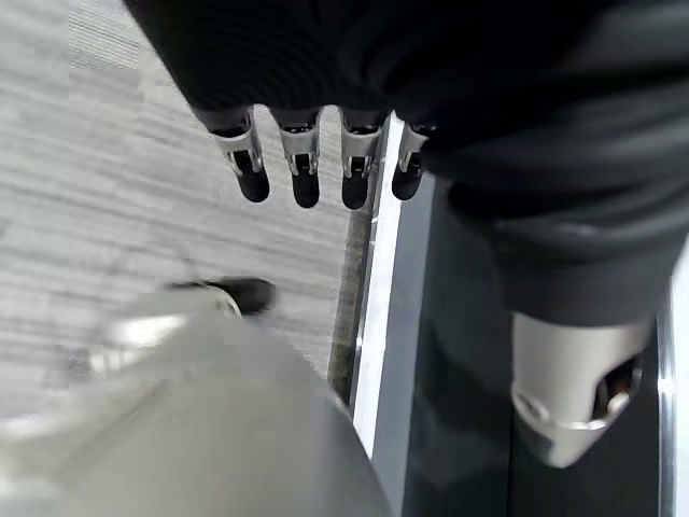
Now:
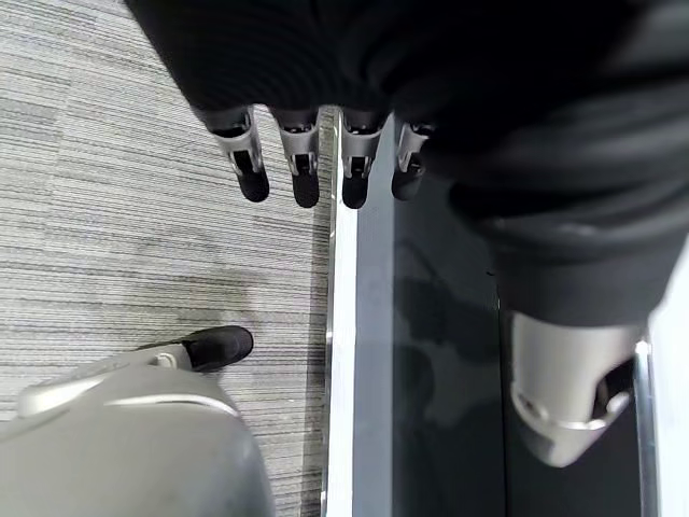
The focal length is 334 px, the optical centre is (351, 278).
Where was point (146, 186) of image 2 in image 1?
[214, 153]
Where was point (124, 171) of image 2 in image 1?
[196, 137]
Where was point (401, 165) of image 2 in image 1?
on the gripper
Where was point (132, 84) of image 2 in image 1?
hidden
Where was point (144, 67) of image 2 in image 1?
hidden
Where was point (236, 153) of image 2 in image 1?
on the gripper
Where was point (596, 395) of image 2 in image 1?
on the gripper
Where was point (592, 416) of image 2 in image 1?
on the gripper
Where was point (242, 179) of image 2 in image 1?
on the gripper
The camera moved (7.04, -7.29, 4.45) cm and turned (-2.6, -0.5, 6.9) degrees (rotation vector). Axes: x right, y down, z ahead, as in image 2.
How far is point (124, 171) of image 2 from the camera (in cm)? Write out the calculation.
Same point in image 1: (196, 137)
Lens distortion: small
With the camera's turn undone = (196, 137) rotated by (2.6, 0.5, -6.9) degrees = (180, 139)
Shift in x = 180 - 124 = 56 px
Pixels from centre = 180 - 351 = -171 px
Depth = (focal length * move right - pixels from centre * move ahead) / shift = (334 * 7.04 - (-171) * 4.45) / 56 = (2351.36 - (-760.95)) / 56 = 3112.31 / 56 = 55.6 cm
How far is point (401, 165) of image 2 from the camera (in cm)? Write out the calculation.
Same point in image 1: it moves with the camera, so can't triangulate
Depth by eye: about 16.8 cm
